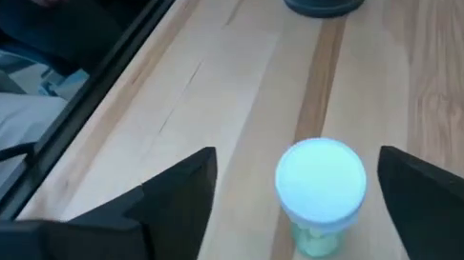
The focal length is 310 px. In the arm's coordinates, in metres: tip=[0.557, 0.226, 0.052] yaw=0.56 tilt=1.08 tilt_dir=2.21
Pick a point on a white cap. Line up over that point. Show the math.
White cap: pixel (320, 175)
Going straight down, the gripper lands at: (300, 160)
Offset right in the picture ≈ 0.006 m
Offset up in the picture ≈ -0.013 m
Picture right, in the arm's axes = (cos(yaw), sin(yaw)) = (cos(0.56), sin(0.56)) = (0.847, 0.531)
Picture up, in the arm's axes = (-sin(yaw), cos(yaw)) = (-0.531, 0.847)
Move = offset right × picture right + offset up × picture up = 0.006 × (0.847, 0.531) + (-0.013) × (-0.531, 0.847) = (0.012, -0.008) m
Goal = tip + move = (0.557, 0.226) + (0.012, -0.008) = (0.569, 0.218) m
Length of the move = √(0.012² + (-0.008)²) = 0.014 m
Already lined up (within 0.02 m)? 0.014 < 0.02, so yes
